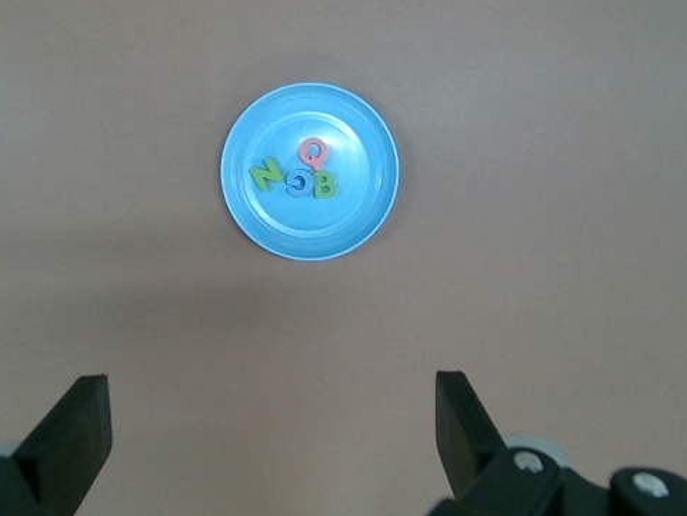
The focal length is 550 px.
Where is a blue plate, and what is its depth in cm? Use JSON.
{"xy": [277, 229], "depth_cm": 63.0}
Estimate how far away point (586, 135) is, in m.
0.630
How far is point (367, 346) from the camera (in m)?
0.647
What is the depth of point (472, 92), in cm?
62.9
